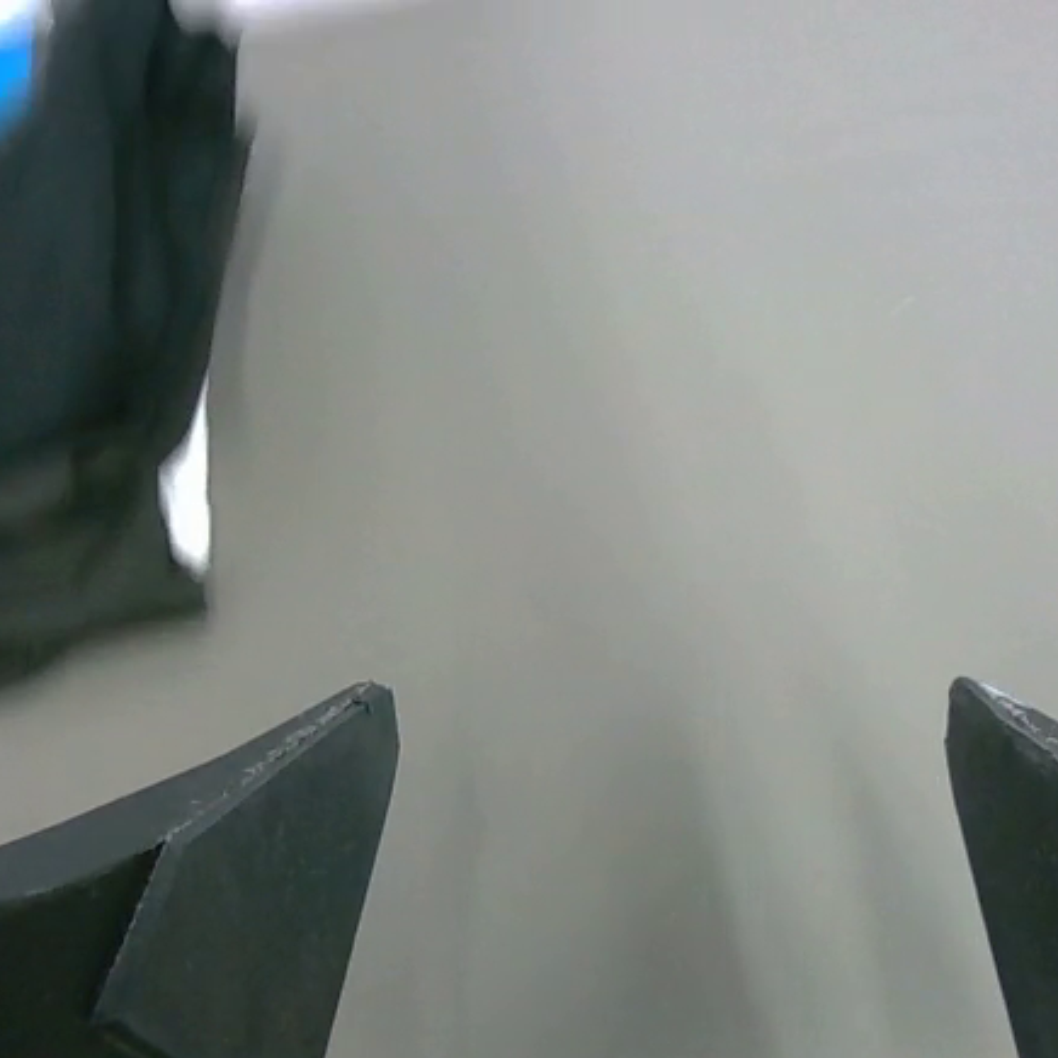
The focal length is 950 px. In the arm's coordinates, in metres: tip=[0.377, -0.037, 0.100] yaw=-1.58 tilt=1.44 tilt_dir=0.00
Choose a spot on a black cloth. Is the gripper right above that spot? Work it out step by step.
Black cloth: pixel (52, 260)
Spot straight below the gripper: (697, 865)
Error right in the picture ≈ -0.157 m
Error up in the picture ≈ 0.133 m
Picture right, in the arm's axes = (cos(yaw), sin(yaw)) = (cos(-1.58), sin(-1.58)) = (-0.009, -1.000)
Picture up, in the arm's axes = (-sin(yaw), cos(yaw)) = (1.000, -0.009)
Move = error right × picture right + error up × picture up = -0.157 × (-0.009, -1.000) + 0.133 × (1.000, -0.009) = (0.134, 0.156) m
Target = tip + move = (0.377, -0.037) + (0.134, 0.156) = (0.511, 0.119) m
Distance to move = √(0.134² + 0.156²) = 0.206 m
Lined up (within 0.02 m)? 0.206 ≥ 0.02, so no
